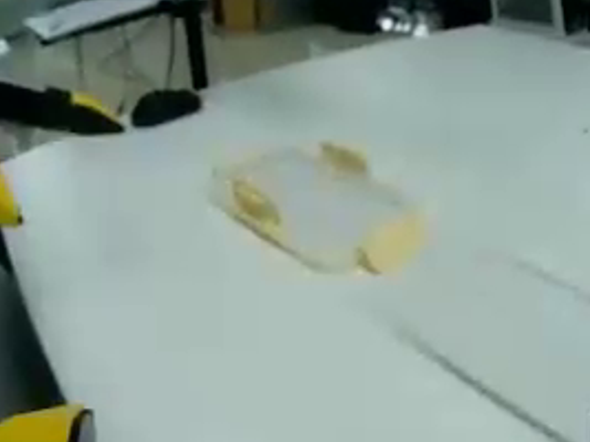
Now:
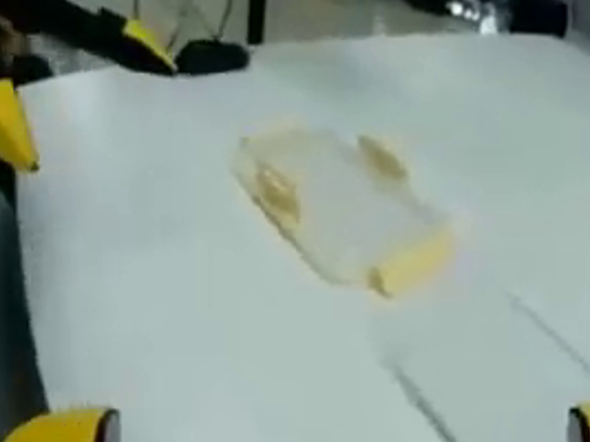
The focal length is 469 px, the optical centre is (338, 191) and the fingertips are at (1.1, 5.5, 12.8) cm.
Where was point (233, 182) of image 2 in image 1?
[210, 207]
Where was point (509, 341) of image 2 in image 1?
[501, 288]
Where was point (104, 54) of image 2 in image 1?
[59, 127]
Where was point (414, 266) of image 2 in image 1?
[396, 243]
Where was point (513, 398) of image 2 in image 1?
[518, 334]
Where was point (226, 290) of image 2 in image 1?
[225, 297]
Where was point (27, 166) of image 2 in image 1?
[12, 221]
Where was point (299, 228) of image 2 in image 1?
[280, 230]
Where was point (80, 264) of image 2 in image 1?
[76, 301]
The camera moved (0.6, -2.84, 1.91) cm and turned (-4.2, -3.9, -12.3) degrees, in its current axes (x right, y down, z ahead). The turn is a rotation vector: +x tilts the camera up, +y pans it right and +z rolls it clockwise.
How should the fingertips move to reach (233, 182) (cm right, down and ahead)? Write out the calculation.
Match in image 1: (210, 207)
Lens distortion: small
Corrected for the turn = (210, 207) rotated by (4.2, 3.9, 12.3) degrees = (246, 149)
Disparity in y = 149 - 182 = -33 px
Pixels from centre = 149 - 191 = -42 px
Depth = (focal length * move down - pixels from centre * move ahead) / disparity = (469 * (-2.84) - (-42) * 1.91) / (-33) = (-1331.96 - (-80.22)) / (-33) = -1251.74 / (-33) = 37.9 cm
Right of the camera: about -8.7 cm
Down from the camera: about -0.7 cm
From the fingertips = (right, down, depth) - fingertips = (-8.7, -0.7, 37.9) - (1.1, 5.5, 12.8) = (-9.8, -6.2, 25.1) cm
Between the fingers? no
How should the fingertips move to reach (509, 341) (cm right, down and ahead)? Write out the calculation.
Match in image 1: (501, 288)
Lens distortion: too large to triangulate
Depth: about 26.5 cm
Right of the camera: about 10.5 cm
Down from the camera: about 9.3 cm
From the fingertips = (right, down, depth) - fingertips = (10.5, 9.3, 26.5) - (1.1, 5.5, 12.8) = (9.4, 3.8, 13.7) cm
Between the fingers? no
